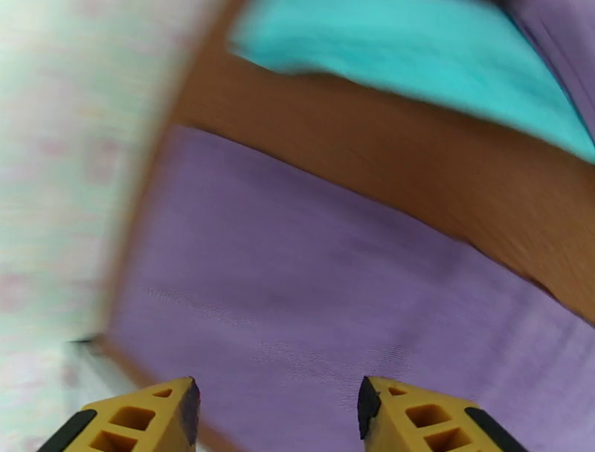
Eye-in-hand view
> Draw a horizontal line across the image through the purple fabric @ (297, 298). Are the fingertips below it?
Yes.
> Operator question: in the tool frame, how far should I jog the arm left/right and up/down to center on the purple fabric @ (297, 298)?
0.7 cm right, then 4.7 cm down.
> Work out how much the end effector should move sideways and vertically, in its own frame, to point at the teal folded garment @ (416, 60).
7.8 cm right, then 10.7 cm up.
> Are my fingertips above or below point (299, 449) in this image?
Above.
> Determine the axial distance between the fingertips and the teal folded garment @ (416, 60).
12.5 cm.
